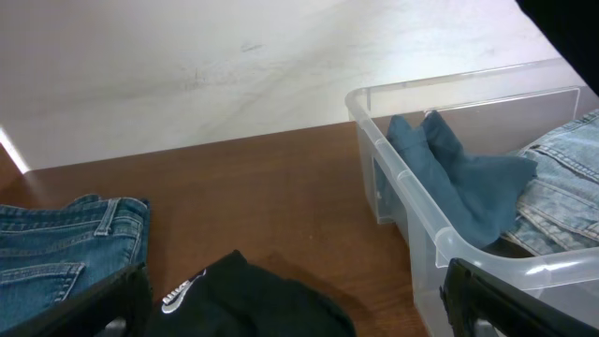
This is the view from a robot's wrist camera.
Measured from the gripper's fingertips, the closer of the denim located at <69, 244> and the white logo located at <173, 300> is the white logo.
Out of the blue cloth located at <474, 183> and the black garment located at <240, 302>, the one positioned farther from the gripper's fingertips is the blue cloth.
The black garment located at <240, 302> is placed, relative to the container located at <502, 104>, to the left in this shot.
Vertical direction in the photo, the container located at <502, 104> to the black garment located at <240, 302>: down.
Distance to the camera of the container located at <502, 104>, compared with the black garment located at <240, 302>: farther.
